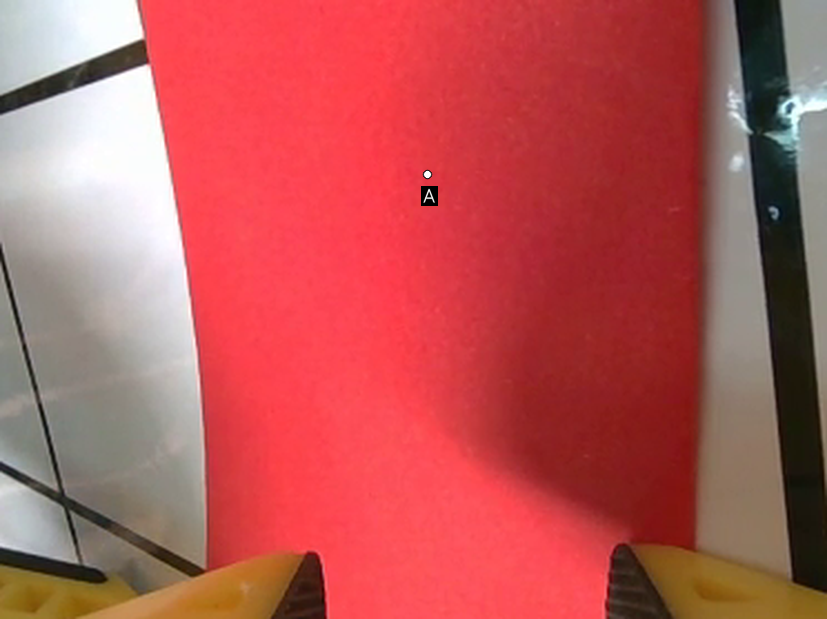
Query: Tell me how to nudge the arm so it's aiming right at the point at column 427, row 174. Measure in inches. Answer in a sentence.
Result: Go 0.2in to the left and 1.5in up.
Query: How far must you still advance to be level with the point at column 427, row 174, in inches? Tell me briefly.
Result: Approximately 1.0in.
